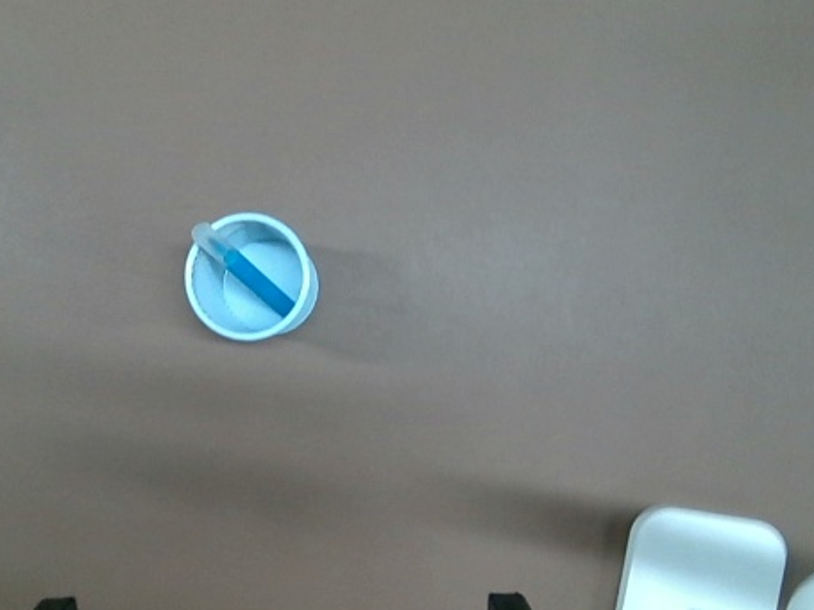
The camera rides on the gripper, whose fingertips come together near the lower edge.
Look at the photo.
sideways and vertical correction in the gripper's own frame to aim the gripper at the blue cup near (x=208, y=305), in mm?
Left: 77 millimetres; up: 54 millimetres

